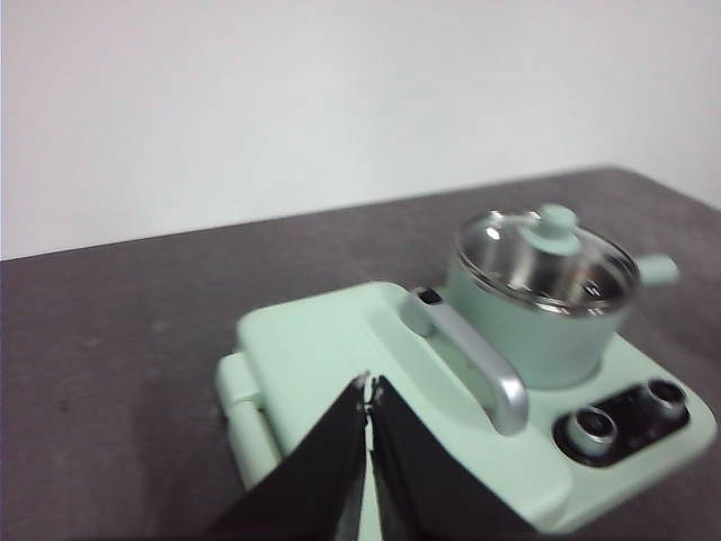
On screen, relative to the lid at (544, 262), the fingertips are lower.
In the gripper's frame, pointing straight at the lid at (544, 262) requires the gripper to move down.
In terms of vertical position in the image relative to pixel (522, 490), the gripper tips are further up.
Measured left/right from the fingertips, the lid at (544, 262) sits 15.2 cm right.
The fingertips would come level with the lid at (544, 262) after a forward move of 31.7 cm.
